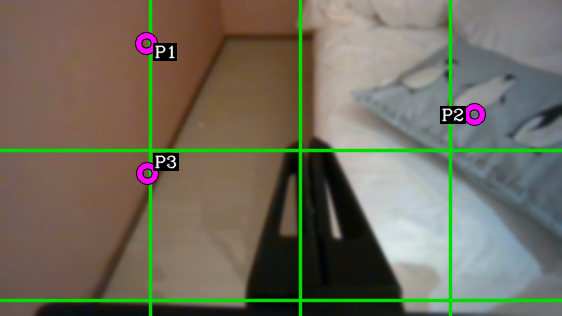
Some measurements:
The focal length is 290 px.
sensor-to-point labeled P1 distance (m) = 1.205
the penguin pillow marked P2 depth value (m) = 0.523
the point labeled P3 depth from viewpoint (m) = 1.250
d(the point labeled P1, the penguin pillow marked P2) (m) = 1.231
